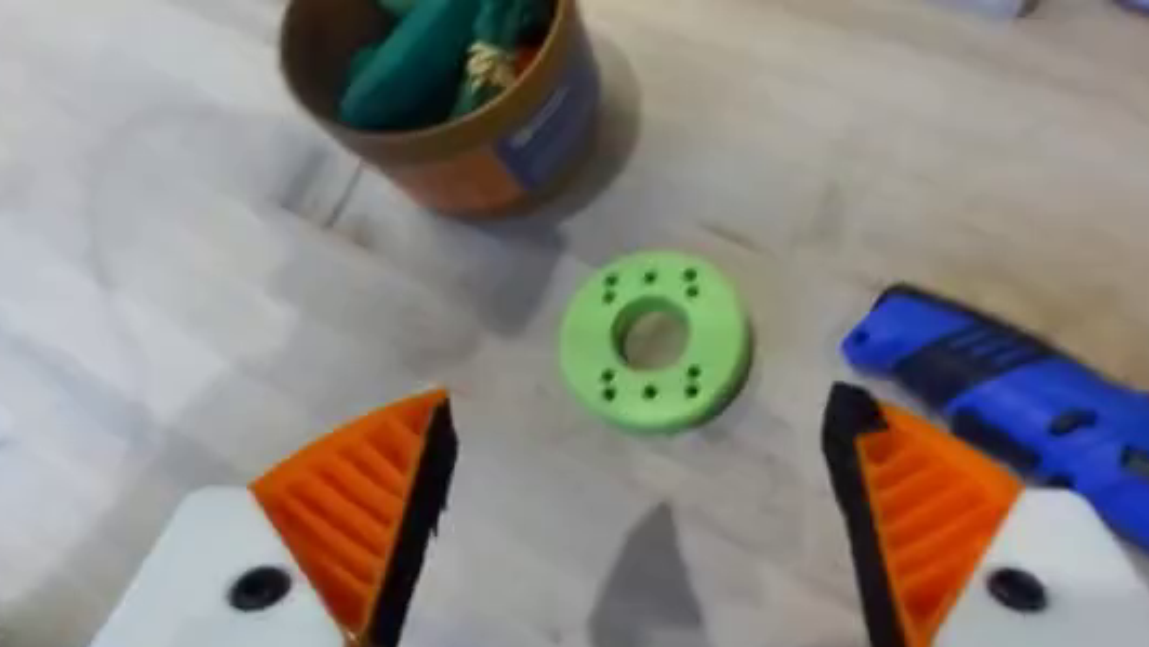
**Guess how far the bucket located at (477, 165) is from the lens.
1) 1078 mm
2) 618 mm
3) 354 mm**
3)

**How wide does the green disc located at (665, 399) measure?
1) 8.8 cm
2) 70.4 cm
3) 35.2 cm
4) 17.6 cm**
1)

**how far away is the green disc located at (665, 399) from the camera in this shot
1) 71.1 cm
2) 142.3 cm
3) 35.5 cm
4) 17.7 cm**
3)

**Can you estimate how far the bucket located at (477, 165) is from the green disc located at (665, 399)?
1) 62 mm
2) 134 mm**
2)

